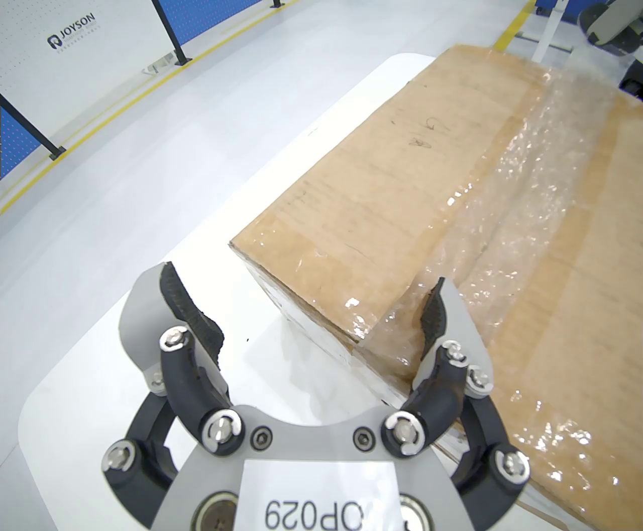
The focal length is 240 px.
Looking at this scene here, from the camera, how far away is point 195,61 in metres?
2.155

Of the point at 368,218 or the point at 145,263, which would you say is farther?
the point at 145,263

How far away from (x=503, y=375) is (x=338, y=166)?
15.0cm

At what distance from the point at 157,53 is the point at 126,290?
2.291 metres

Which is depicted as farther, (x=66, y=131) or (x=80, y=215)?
(x=66, y=131)

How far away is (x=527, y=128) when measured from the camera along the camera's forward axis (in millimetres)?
156

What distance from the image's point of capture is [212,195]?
132.3cm

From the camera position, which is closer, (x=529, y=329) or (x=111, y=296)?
(x=529, y=329)

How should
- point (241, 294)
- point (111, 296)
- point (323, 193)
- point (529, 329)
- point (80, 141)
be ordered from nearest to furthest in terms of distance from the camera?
point (529, 329), point (323, 193), point (241, 294), point (111, 296), point (80, 141)

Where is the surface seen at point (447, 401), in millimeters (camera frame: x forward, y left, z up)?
(63, -37, -35)

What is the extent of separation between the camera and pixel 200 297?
31.5cm

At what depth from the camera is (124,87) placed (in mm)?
1981

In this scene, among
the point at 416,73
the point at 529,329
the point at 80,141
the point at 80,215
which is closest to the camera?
the point at 529,329

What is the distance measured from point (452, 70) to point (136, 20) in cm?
289.6

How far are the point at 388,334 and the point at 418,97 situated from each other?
7.67 inches

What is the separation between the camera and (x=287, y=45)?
2.043 m

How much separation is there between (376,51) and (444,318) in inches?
98.57

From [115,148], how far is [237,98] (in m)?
0.976

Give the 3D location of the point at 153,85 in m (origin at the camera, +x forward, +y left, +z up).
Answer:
(2.030, 1.421, 1.658)

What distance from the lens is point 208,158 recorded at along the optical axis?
147.1 centimetres

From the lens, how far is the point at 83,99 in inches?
69.67

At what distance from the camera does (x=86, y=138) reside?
181.5 cm

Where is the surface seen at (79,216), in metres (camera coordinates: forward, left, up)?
(1.409, 1.444, 0.337)
